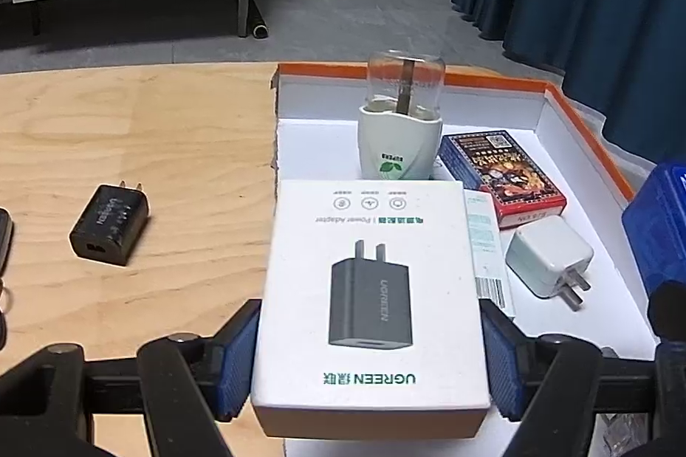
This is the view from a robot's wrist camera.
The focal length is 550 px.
the charger box seen at 373,303 camera distance: 137 millimetres
object width the charger box seen at 373,303: 55 millimetres
the tray seen at 586,132 observed depth: 389 millimetres
